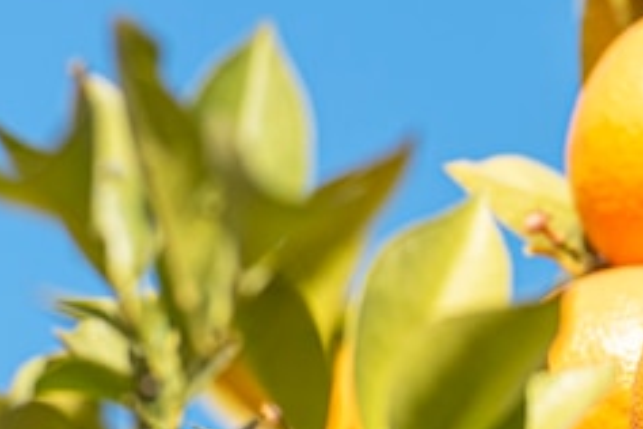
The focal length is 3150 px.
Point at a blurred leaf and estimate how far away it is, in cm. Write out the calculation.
Pixel: (180, 199)
Opposite edges: (134, 25), (215, 348)
Size in the image = √((215 − 134)² + (348 − 25)²) = 333 px
Physical size ≈ 6.3 cm
Depth = focal length × physical size ÷ size in the image = 3150 × 6.3 ÷ 333 = 59.6 cm
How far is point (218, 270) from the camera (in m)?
0.609
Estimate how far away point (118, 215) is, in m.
0.646
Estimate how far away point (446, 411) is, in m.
0.619
